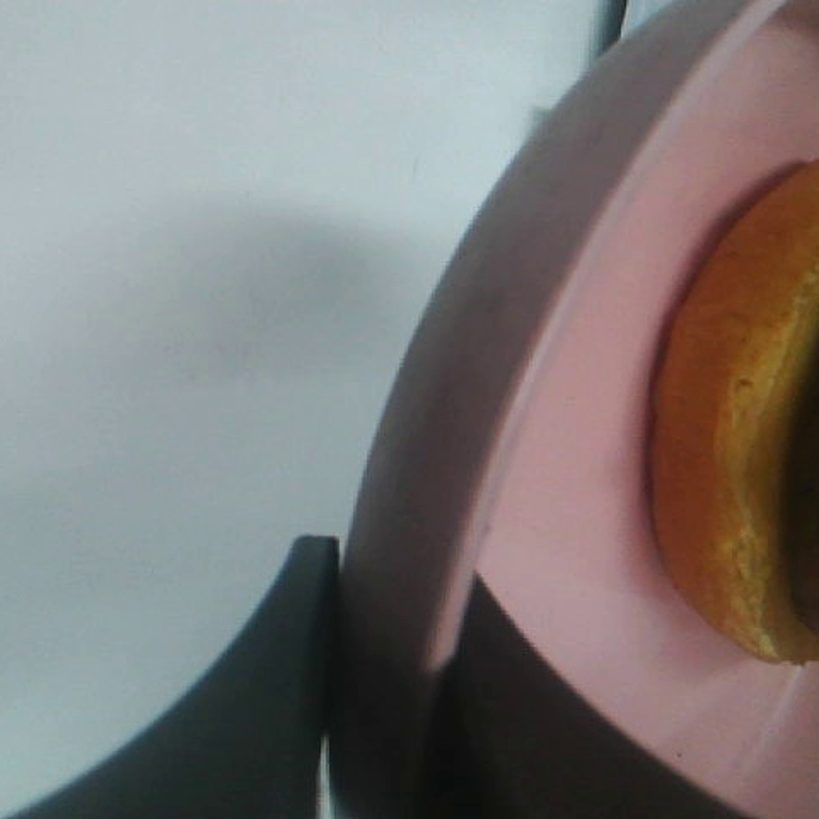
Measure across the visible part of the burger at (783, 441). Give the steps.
Actual size ≈ 8.3 cm
Edges: (783, 180), (783, 661)
Size in pixels = 661 − 180 = 481 px
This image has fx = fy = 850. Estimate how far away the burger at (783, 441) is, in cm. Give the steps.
Depth = focal length × actual size / size in pixels = 850 × 8.3 / 481 = 14.7 cm
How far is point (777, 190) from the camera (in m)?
0.151
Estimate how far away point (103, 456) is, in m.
0.290
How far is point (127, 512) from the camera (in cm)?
30.2
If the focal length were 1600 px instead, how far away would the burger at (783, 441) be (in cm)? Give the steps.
Depth = focal length × actual size / size in pixels = 1600 × 8.3 / 481 = 27.6 cm
